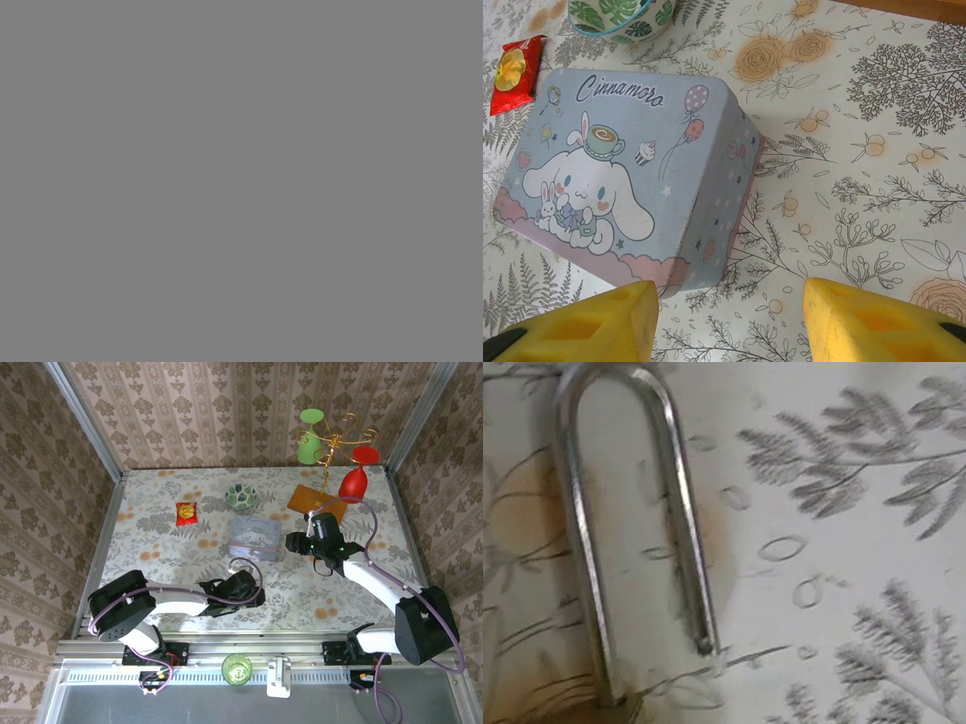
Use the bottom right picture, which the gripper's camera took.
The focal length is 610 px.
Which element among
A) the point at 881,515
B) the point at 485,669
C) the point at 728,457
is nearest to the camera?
the point at 485,669

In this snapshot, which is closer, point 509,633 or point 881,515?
point 509,633

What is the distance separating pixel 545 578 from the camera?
9.2 centimetres

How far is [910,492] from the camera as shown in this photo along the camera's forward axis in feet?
0.47

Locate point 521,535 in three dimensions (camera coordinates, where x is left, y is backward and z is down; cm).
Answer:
(3.1, -9.0, -0.1)

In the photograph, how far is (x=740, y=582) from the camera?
0.12m

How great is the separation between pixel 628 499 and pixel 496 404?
0.03 metres

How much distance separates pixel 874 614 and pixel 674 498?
0.185ft

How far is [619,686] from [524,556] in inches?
1.06

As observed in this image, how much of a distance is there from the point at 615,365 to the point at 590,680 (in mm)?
51

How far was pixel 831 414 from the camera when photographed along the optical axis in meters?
0.13

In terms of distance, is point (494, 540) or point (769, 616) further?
point (769, 616)

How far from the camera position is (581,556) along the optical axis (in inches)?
3.75

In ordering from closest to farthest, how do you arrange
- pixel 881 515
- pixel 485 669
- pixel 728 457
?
pixel 485 669 < pixel 728 457 < pixel 881 515

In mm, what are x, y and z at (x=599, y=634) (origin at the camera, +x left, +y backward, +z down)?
(20, -97, 15)

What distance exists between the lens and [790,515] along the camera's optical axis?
0.12 m

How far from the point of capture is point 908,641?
0.14m

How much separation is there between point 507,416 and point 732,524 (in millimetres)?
45

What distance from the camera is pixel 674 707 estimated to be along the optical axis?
107 millimetres

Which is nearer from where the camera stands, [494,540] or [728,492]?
[494,540]

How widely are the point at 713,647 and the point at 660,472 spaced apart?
3.3 centimetres

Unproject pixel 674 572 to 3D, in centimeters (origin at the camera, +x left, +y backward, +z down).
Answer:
(0.9, -10.7, 0.5)

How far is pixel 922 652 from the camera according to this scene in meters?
0.15
